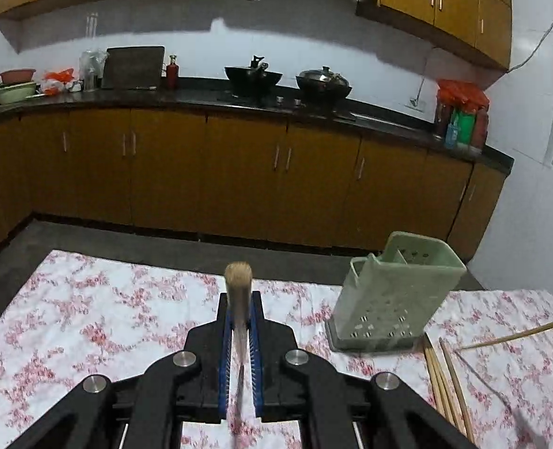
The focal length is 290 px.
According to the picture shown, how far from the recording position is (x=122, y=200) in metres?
1.43

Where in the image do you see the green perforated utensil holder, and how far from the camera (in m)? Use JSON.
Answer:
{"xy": [393, 295], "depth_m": 0.294}

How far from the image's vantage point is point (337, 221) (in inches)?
62.88

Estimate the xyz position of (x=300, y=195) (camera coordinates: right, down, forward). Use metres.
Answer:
(0.127, -0.148, 1.506)

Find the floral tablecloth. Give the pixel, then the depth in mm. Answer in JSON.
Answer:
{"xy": [99, 323], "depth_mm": 295}

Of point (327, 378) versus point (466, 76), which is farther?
point (466, 76)

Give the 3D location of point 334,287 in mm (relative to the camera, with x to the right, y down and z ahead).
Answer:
(94, 99, 453)

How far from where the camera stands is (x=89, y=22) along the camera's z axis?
1355 millimetres

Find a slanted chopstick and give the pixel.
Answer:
(525, 333)

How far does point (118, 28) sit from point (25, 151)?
103.0 cm

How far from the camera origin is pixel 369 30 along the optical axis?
1.60 m

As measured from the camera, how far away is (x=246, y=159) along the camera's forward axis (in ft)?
4.55

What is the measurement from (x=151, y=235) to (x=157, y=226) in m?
0.11

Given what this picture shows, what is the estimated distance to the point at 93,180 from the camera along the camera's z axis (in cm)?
135.4

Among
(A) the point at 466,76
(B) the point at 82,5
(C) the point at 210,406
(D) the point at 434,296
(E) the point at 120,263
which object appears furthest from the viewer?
(A) the point at 466,76

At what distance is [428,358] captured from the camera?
33.9cm

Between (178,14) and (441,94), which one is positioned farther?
(441,94)

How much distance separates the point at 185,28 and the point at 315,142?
1147mm

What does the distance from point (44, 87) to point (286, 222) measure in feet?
6.20

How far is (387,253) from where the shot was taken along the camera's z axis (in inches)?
13.35
